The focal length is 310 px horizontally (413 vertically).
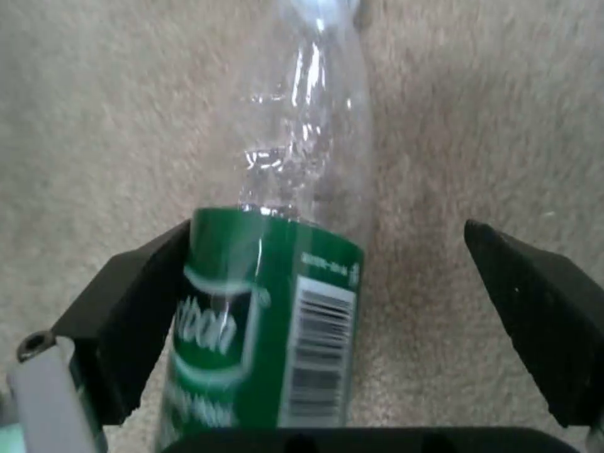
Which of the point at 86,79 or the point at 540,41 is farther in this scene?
the point at 86,79

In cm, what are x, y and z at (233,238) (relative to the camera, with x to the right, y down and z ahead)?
(-2.2, 0.3, 9.5)

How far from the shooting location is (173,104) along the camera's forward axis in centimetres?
16.9

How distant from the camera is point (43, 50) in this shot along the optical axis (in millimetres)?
176

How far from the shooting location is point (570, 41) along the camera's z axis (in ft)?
0.423

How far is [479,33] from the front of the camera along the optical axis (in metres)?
0.138

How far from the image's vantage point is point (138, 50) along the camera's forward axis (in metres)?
0.172

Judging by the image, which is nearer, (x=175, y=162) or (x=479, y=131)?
(x=479, y=131)

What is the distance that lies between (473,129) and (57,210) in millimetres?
217

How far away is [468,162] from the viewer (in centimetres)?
13.4

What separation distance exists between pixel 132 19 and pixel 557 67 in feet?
0.704

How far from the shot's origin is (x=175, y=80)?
17.0cm

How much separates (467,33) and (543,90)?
0.037 metres

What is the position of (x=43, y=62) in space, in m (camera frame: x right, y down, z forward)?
(-0.150, -0.071, 0.175)

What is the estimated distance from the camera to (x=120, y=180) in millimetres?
169

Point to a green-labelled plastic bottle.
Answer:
(283,275)

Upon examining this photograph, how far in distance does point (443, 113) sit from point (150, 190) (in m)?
0.153
